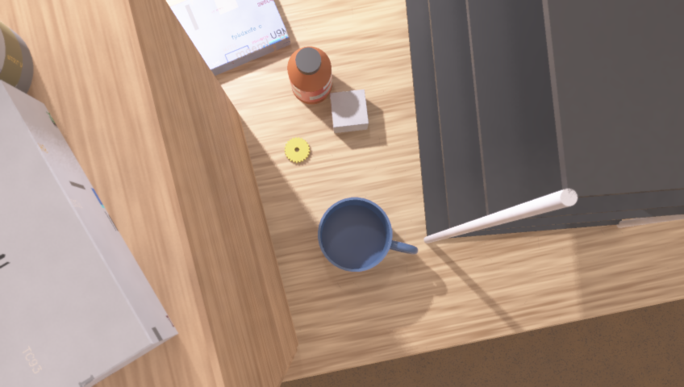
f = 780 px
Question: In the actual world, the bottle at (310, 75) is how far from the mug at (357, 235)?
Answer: roughly 220mm

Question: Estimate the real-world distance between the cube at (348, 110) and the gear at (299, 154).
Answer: Around 89mm.

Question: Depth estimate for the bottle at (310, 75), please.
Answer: Depth: 927mm.

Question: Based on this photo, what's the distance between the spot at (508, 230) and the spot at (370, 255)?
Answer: Around 181mm, point to point.

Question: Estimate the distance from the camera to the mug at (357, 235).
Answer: It's roughly 1013mm from the lens.

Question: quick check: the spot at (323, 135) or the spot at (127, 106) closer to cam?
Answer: The spot at (127, 106), it seems.

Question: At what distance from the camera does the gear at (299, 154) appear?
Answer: Roughly 1019mm.

